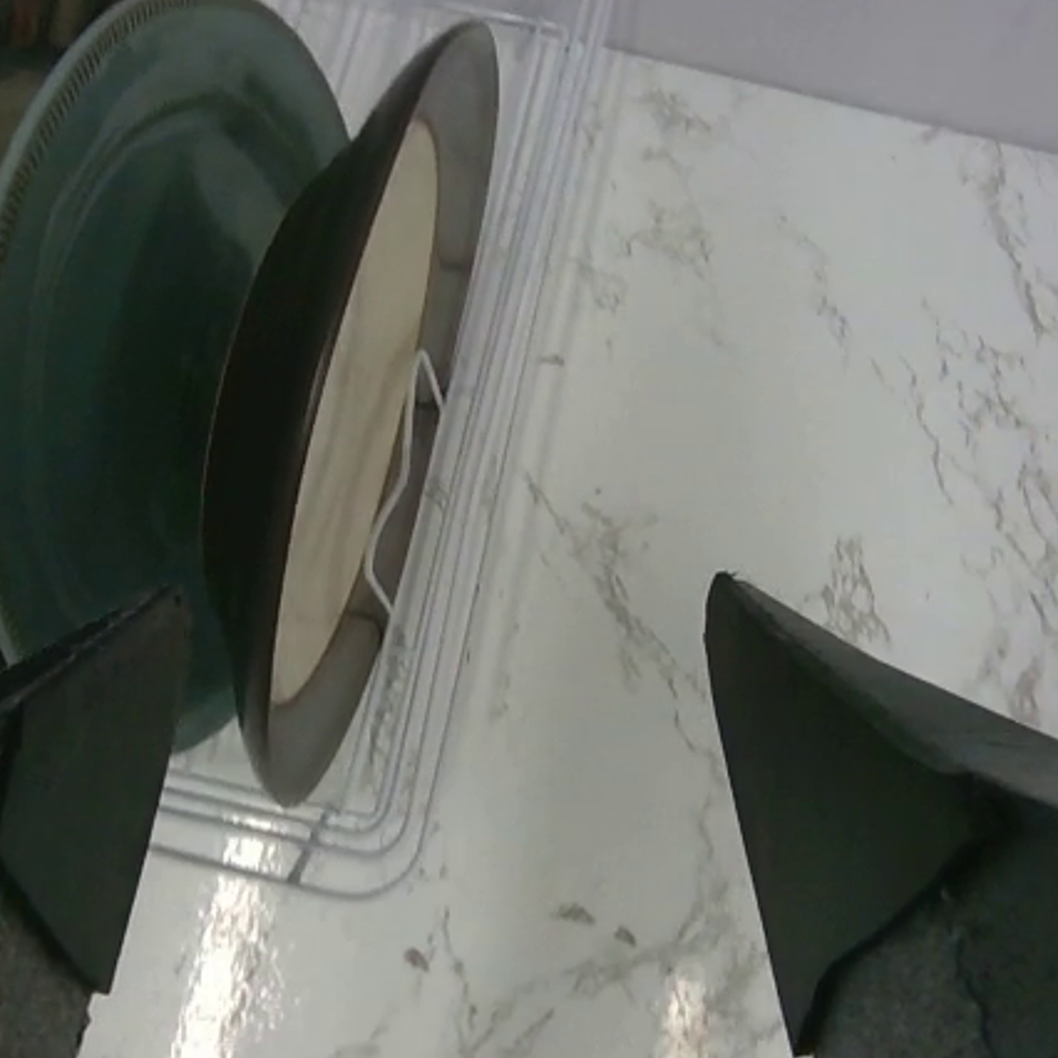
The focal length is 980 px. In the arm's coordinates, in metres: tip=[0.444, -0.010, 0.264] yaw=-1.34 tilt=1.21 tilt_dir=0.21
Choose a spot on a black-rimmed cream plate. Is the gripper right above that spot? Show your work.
Black-rimmed cream plate: pixel (276, 522)
Going straight down, the gripper lands at: (418, 738)
Gap right in the picture ≈ -0.033 m
Gap up in the picture ≈ 0.027 m
Picture right, in the arm's axes = (cos(yaw), sin(yaw)) = (cos(-1.34), sin(-1.34)) = (0.229, -0.973)
Picture up, in the arm's axes = (-sin(yaw), cos(yaw)) = (0.973, 0.229)
Move = gap right × picture right + gap up × picture up = -0.033 × (0.229, -0.973) + 0.027 × (0.973, 0.229) = (0.019, 0.038) m
New position = tip + move = (0.444, -0.010) + (0.019, 0.038) = (0.463, 0.028) m
Distance to move = √(0.019² + 0.038²) = 0.042 m
Lined up (within 0.02 m)? 0.042 ≥ 0.02, so no
